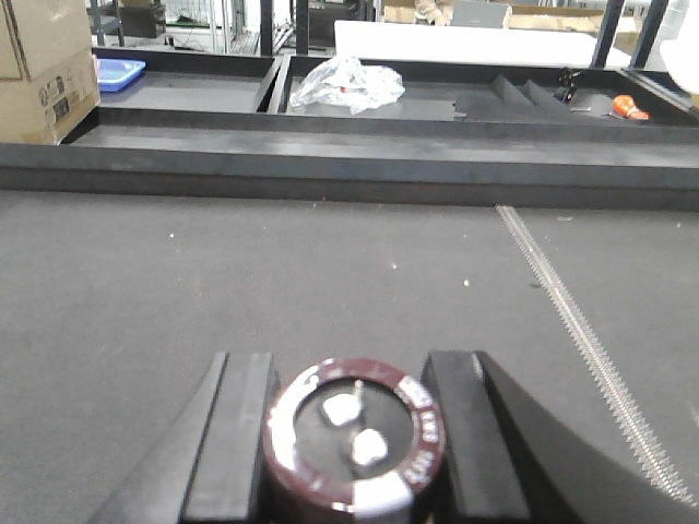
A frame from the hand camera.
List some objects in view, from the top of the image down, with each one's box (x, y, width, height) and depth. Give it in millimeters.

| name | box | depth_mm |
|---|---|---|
| cardboard box | [0, 0, 99, 144] | 810 |
| clear plastic bag | [289, 57, 116, 58] | 1427 |
| blue plastic tray | [98, 59, 47, 34] | 1482 |
| orange screwdriver | [613, 95, 37, 25] | 1443 |

